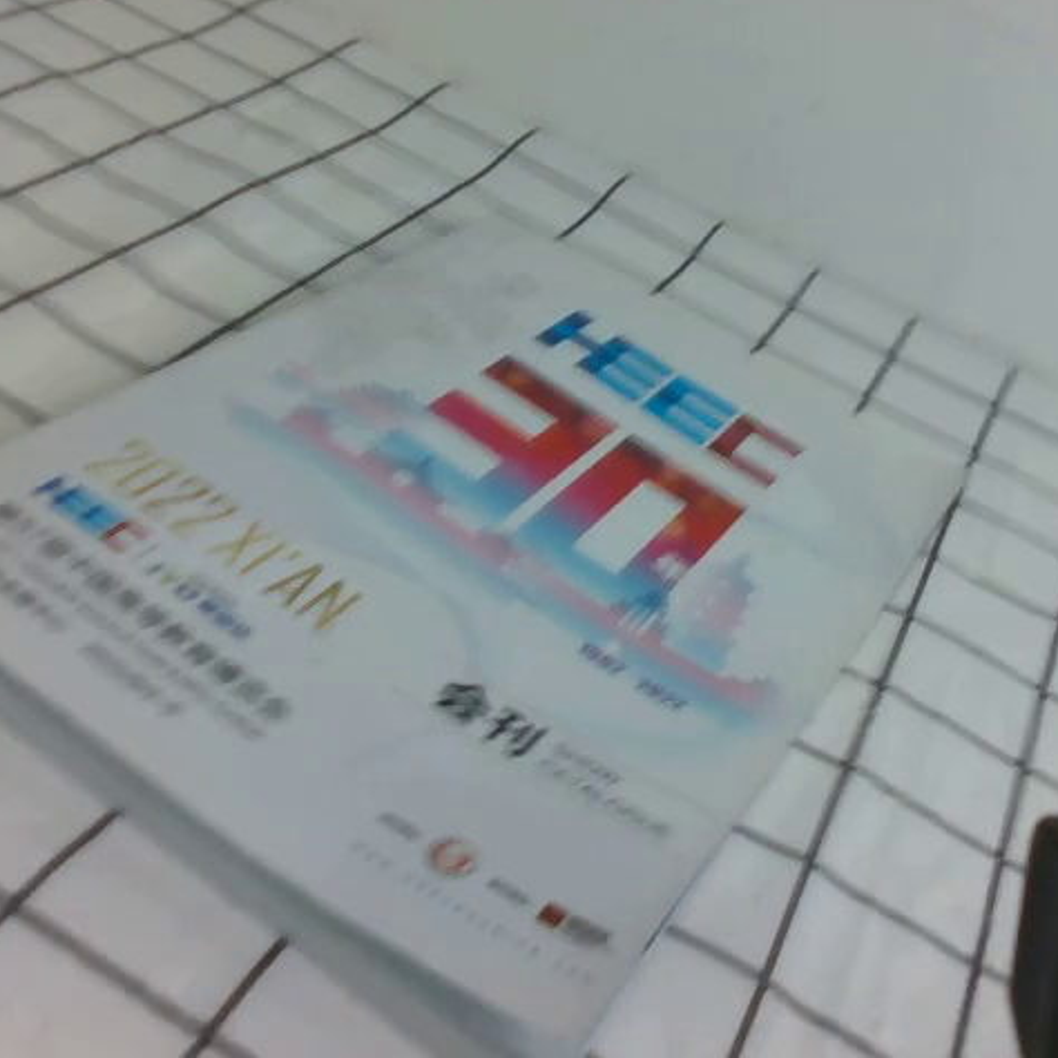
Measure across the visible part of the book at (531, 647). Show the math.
Real size ≈ 21.2 cm
Edge pixels: (144, 380), (750, 798)
Apparent size = √((750 − 144)² + (798 − 380)²) = 736 px
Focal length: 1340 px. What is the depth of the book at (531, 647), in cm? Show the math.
Distance from the camera = focal length × real size ÷ apparent size = 1340 × 21.2 ÷ 736 = 38.6 cm
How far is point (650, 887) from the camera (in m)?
0.307
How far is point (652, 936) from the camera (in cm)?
29.5
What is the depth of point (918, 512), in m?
0.474
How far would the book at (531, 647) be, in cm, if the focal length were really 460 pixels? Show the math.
Distance from the camera = focal length × real size ÷ apparent size = 460 × 21.2 ÷ 736 = 13.2 cm
